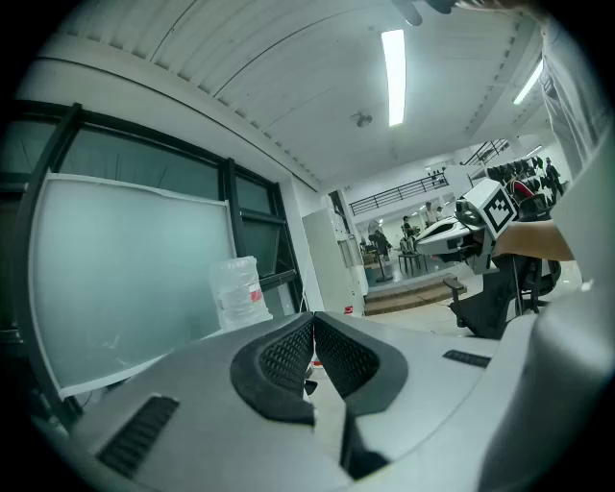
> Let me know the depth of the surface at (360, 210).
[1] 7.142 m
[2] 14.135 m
1
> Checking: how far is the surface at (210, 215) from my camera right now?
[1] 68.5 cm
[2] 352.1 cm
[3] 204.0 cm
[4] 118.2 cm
4
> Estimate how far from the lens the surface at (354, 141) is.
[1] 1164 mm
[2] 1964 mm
2
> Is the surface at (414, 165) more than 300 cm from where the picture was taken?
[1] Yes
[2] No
1
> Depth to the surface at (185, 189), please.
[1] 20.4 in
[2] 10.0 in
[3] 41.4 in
3
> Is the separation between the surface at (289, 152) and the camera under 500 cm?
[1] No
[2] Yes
2
